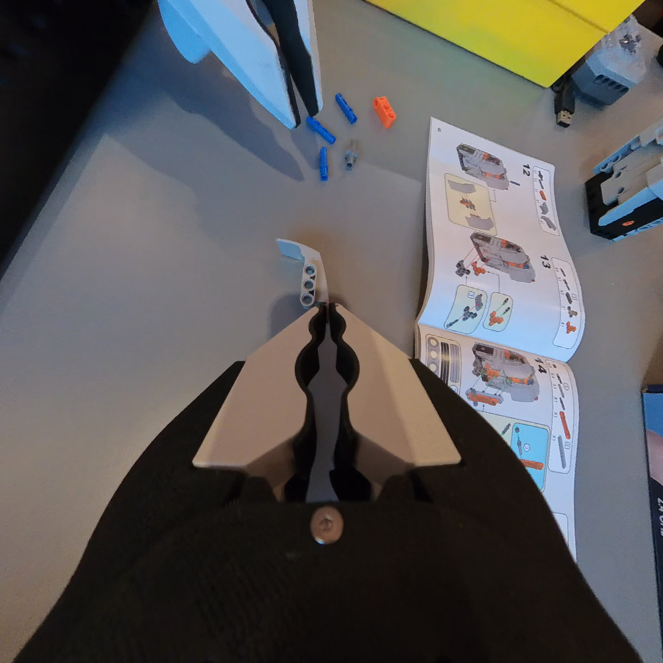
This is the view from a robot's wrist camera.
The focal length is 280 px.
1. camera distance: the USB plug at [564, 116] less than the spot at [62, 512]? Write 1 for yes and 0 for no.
0
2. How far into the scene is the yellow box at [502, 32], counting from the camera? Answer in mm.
244 millimeters
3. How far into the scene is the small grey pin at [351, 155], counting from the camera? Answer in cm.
19.4 centimeters
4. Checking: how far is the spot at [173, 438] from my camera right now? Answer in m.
0.070 meters
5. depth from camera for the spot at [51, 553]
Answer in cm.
11.7 centimeters
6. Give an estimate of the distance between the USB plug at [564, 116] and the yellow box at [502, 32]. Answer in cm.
9.6 centimeters
